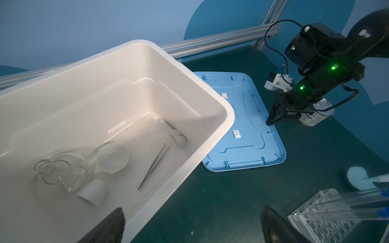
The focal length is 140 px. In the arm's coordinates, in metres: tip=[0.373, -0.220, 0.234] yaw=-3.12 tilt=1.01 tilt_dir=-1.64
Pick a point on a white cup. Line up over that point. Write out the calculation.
White cup: pixel (92, 192)
Going straight down, the gripper lands at: (174, 219)
Gap right in the image ~ -0.156 m
Gap up in the image ~ 0.041 m
Image right, in the arm's axes = (cos(yaw), sin(yaw)) = (cos(-3.12), sin(-3.12)) = (-1.000, -0.022)
Image up, in the arm's axes = (-sin(yaw), cos(yaw)) = (0.022, -1.000)
Move = gap right * image right + gap up * image up = -0.156 * (-1.000, -0.022) + 0.041 * (0.022, -1.000) = (0.157, -0.038) m
Goal = tip + move = (0.373, -0.220) + (0.157, -0.038) = (0.530, -0.258) m
Length of the move = sqrt(0.157**2 + (-0.038)**2) = 0.162 m
Already lined up (within 0.02 m)? 0.162 >= 0.02, so no
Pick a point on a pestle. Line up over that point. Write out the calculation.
Pestle: pixel (180, 140)
Going straight down, the gripper lands at: (174, 219)
Gap right in the image ~ 0.007 m
Gap up in the image ~ 0.160 m
Image right, in the arm's axes = (cos(yaw), sin(yaw)) = (cos(-3.12), sin(-3.12)) = (-1.000, -0.022)
Image up, in the arm's axes = (-sin(yaw), cos(yaw)) = (0.022, -1.000)
Move = gap right * image right + gap up * image up = 0.007 * (-1.000, -0.022) + 0.160 * (0.022, -1.000) = (-0.003, -0.160) m
Goal = tip + move = (0.373, -0.220) + (-0.003, -0.160) = (0.370, -0.380) m
Length of the move = sqrt((-0.003)**2 + (-0.160)**2) = 0.160 m
Already lined up (within 0.02 m)? 0.160 >= 0.02, so no
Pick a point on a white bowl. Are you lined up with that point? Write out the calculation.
White bowl: pixel (112, 158)
Going straight down, the gripper lands at: (174, 219)
Gap right in the image ~ -0.147 m
Gap up in the image ~ 0.113 m
Image right, in the arm's axes = (cos(yaw), sin(yaw)) = (cos(-3.12), sin(-3.12)) = (-1.000, -0.022)
Image up, in the arm's axes = (-sin(yaw), cos(yaw)) = (0.022, -1.000)
Move = gap right * image right + gap up * image up = -0.147 * (-1.000, -0.022) + 0.113 * (0.022, -1.000) = (0.149, -0.110) m
Goal = tip + move = (0.373, -0.220) + (0.149, -0.110) = (0.522, -0.330) m
Length of the move = sqrt(0.149**2 + (-0.110)**2) = 0.185 m
Lined up (within 0.02 m)? 0.185 >= 0.02, so no
